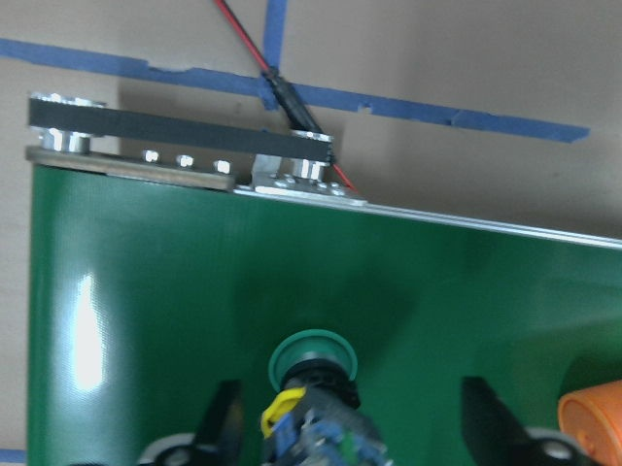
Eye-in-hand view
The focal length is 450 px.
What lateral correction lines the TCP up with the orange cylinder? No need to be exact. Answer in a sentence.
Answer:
The side offset from the fingertips to the orange cylinder works out to 11 cm to the right.
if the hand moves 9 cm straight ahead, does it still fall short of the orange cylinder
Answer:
No.
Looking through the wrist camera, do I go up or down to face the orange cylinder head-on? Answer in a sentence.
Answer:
As shown by the wrist cam, the gripper reaches the orange cylinder in aim by moving down.
